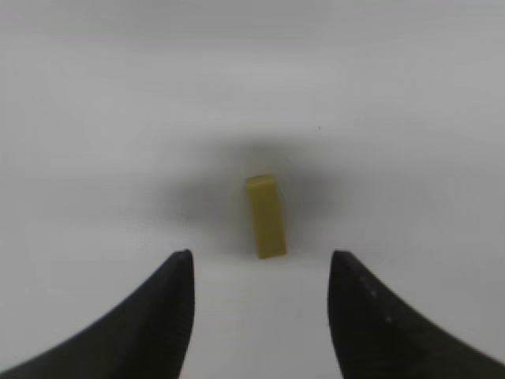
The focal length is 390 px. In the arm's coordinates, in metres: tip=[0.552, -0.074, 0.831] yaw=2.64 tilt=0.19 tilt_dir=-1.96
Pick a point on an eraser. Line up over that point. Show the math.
Eraser: at (266, 215)
Spot straight below the gripper: (261, 241)
Error right in the image ≈ 0.002 m
Error up in the image ≈ 0.011 m
Image right, in the arm's axes = (cos(yaw), sin(yaw)) = (cos(2.64), sin(2.64)) = (-0.877, 0.481)
Image up, in the arm's axes = (-sin(yaw), cos(yaw)) = (-0.481, -0.877)
Move = error right × image right + error up × image up = 0.002 × (-0.877, 0.481) + 0.011 × (-0.481, -0.877) = (-0.007, -0.009) m
Target = tip + move = (0.552, -0.074) + (-0.007, -0.009) = (0.545, -0.083) m
Distance to move = √((-0.007)² + (-0.009)²) = 0.011 m
Lined up before the move (within 0.02 m)? 0.011 < 0.02, so yes
